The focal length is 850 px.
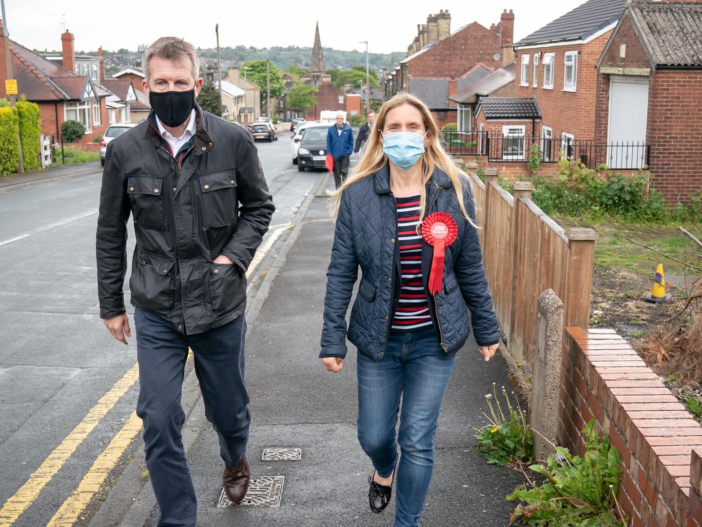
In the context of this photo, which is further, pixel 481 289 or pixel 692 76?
pixel 692 76

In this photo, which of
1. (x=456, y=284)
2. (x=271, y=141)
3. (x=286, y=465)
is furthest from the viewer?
(x=271, y=141)

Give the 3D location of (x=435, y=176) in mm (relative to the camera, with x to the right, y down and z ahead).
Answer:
(380, -392, 3838)

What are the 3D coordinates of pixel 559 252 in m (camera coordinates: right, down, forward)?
(1.20, -0.06, 4.91)

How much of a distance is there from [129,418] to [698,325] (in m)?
4.19

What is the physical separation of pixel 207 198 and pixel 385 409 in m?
1.26

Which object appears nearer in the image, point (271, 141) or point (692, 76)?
point (692, 76)

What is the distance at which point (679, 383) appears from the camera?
19.7 ft

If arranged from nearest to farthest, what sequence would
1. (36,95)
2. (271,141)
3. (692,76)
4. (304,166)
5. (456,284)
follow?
(456,284)
(692,76)
(304,166)
(36,95)
(271,141)

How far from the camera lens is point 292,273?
10650mm

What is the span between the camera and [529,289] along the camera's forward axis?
6012 mm

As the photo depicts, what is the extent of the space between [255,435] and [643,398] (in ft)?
8.30

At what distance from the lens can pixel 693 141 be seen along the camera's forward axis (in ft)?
61.7

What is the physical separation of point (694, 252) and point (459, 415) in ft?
26.0

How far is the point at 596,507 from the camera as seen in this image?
12.3 feet

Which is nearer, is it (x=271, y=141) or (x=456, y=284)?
(x=456, y=284)

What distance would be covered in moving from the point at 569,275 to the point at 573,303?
0.15m

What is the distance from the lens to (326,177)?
26.5m

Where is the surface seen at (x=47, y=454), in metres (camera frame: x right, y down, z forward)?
(-1.88, 1.18, 5.20)

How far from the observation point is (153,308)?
3.79 metres

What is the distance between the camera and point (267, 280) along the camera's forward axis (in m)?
10.1

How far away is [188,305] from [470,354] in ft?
11.9

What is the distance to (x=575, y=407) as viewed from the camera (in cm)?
428
